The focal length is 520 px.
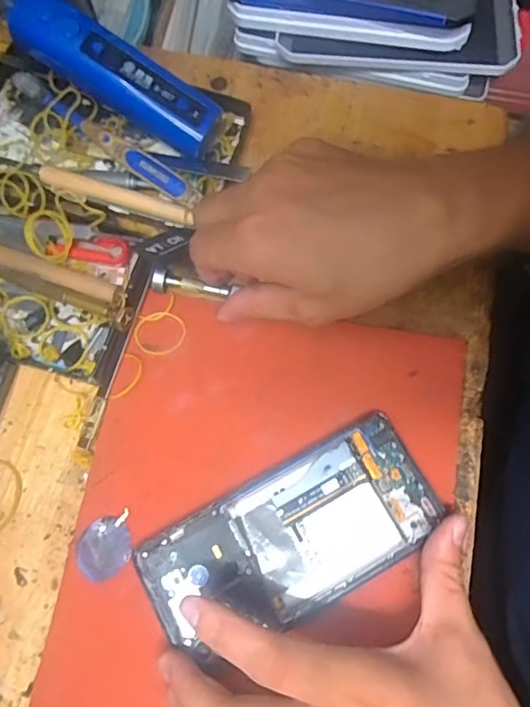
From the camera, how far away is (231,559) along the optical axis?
27.4 cm

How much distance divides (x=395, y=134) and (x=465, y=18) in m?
0.08

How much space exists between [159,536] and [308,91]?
1.030ft

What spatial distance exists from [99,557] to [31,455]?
7.1 cm

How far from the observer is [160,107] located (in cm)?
31.8

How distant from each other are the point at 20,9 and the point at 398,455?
1.105 feet

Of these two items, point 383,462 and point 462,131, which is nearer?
point 383,462

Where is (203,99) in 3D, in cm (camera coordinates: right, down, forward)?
(-3.8, -15.9, 32.3)

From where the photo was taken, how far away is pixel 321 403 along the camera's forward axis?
0.30 meters

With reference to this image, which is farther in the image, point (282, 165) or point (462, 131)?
point (462, 131)

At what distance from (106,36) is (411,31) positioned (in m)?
0.21

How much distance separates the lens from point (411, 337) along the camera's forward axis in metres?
0.32

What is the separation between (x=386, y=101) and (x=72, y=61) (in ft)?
0.69

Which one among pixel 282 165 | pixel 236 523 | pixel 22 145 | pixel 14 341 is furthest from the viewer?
pixel 22 145

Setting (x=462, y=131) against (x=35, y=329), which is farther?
(x=462, y=131)

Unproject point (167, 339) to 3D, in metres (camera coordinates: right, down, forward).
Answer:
(-0.059, -0.009, 0.311)

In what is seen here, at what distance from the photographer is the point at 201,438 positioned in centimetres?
29.7

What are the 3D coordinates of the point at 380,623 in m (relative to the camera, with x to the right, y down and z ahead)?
(0.060, 0.141, 0.270)

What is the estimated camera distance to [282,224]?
0.24 meters

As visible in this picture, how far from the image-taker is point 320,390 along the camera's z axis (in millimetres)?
307

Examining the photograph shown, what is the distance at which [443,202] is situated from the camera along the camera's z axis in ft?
0.78

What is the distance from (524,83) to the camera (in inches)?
15.99

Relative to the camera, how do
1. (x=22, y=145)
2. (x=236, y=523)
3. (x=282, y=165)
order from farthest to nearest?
(x=22, y=145) > (x=236, y=523) > (x=282, y=165)
